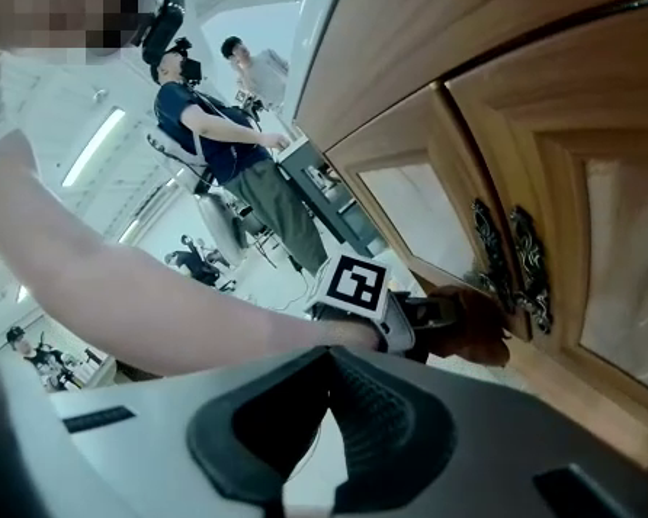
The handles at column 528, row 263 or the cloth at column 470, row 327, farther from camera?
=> the cloth
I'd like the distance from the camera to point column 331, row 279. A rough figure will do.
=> 9 inches
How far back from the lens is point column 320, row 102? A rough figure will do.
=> 8 inches
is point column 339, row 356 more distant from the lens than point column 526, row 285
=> no
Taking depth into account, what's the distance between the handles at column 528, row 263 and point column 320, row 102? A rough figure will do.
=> 9 inches
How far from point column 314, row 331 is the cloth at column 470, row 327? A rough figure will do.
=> 7 inches
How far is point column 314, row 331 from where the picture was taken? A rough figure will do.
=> 8 inches
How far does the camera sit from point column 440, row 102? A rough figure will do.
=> 3 inches
